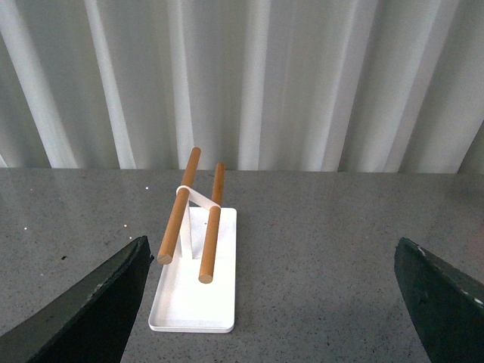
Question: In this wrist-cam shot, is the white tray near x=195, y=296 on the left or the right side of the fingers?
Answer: left

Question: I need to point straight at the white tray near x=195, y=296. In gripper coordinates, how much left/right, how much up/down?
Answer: Left 72 millimetres and down 270 millimetres.

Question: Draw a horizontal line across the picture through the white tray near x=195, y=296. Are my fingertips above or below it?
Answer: Above.

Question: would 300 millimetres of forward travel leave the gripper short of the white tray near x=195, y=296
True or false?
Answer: False.

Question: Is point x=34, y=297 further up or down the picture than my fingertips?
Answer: Down.

